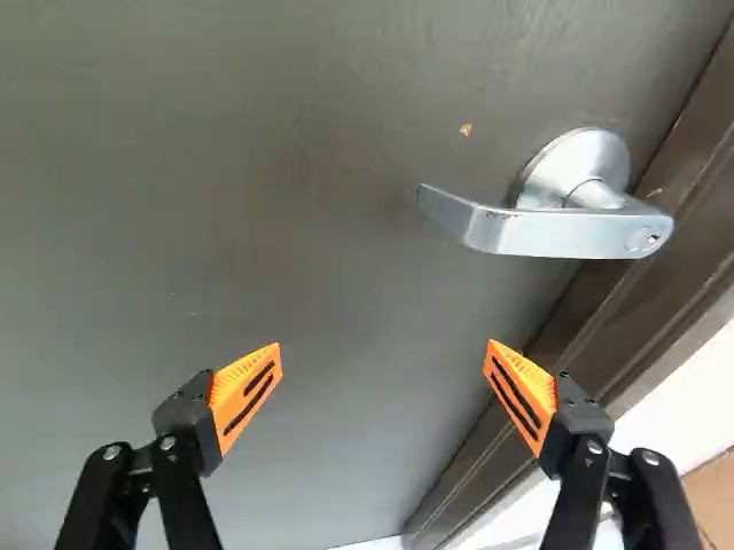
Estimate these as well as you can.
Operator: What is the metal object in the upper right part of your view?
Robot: It is a silver lever handle with a keyhole.
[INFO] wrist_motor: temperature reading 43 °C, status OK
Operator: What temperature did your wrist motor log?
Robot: The wrist motor logged a temperature of 43 °C.
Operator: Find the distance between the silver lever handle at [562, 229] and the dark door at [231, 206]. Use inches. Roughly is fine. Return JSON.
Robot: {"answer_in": 7}
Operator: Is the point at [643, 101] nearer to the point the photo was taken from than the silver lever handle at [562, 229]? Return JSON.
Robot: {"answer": false}
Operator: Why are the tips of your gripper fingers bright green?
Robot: They're orange, not green.
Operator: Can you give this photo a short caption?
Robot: Open gripper facing a dark door
